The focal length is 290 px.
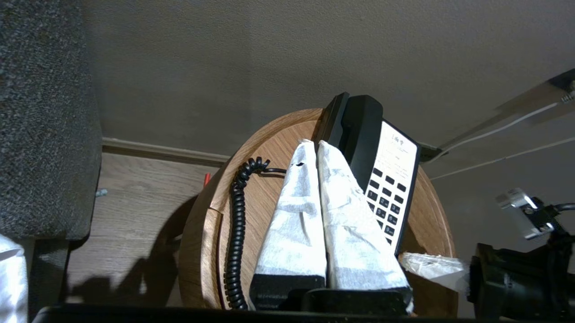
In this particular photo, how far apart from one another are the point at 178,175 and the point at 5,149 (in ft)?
2.383

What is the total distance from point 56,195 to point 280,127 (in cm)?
27.7

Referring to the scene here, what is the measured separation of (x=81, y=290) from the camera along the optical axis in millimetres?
724

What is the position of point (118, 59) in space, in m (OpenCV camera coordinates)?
(-0.271, -0.165, 0.460)

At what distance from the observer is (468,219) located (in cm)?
102.6

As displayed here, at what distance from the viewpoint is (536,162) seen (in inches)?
33.95

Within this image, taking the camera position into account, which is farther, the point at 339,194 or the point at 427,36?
the point at 427,36

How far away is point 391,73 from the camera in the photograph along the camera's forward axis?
1.671 ft

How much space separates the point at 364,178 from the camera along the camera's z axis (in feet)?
1.102

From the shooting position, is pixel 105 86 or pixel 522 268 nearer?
pixel 522 268

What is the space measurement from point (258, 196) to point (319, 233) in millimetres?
277

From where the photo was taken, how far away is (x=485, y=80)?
534 millimetres

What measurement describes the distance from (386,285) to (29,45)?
0.270 metres

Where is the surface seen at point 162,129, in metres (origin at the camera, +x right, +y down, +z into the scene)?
(-0.309, -0.083, 0.704)

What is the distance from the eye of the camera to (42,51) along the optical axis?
8.96 inches

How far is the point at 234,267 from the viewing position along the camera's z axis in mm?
300

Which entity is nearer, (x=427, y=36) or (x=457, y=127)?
(x=427, y=36)

